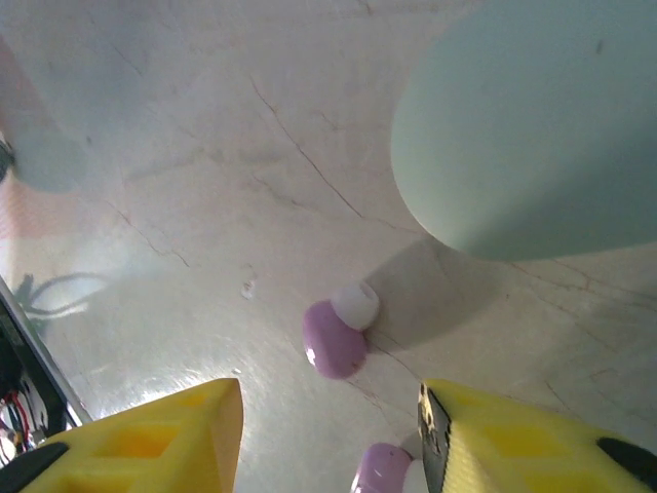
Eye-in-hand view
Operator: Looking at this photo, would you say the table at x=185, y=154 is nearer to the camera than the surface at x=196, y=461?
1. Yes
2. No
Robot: 2.
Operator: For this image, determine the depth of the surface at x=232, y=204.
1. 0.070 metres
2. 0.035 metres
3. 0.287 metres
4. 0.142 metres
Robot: 4.
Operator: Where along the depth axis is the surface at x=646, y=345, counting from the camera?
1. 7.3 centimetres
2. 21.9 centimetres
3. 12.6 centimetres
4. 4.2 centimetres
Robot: 1.
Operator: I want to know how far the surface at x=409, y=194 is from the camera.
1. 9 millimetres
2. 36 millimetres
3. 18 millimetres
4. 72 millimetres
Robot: 4.
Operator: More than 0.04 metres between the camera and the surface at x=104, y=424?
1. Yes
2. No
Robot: 1.
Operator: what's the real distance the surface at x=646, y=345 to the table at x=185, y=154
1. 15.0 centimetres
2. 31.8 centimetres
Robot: 1.
